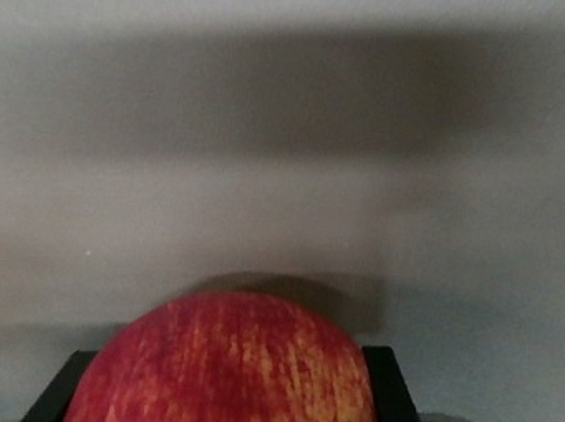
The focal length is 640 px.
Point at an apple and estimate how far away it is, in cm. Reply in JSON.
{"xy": [222, 411], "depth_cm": 10.7}
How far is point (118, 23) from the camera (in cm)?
14.1
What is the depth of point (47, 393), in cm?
13.3
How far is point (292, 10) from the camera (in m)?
0.135
